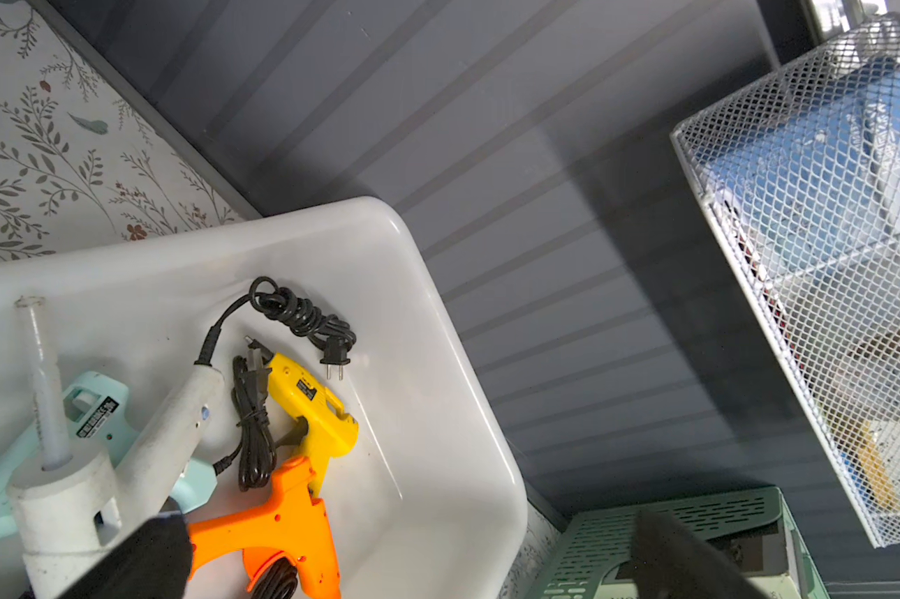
<question>Suppose a coordinate system puts the orange glue gun near column 276, row 530 at a higher x than the pale blue glue gun near column 94, row 397. Toward which image side, right or left, does x increase?
A: right B: left</question>
<answer>A</answer>
<question>From the viewpoint of someone standing in front of the camera but facing away from the lens, on which side, right or left, does the yellow glue gun near column 308, row 402 sit relative to the pale blue glue gun near column 94, row 397?
A: right B: left</question>
<answer>A</answer>
<question>Suppose the picture is drawn on a screen starting at its top row. Which shows up first, the orange glue gun near column 276, row 530 or the pale blue glue gun near column 94, row 397?
A: the pale blue glue gun B: the orange glue gun</question>
<answer>A</answer>
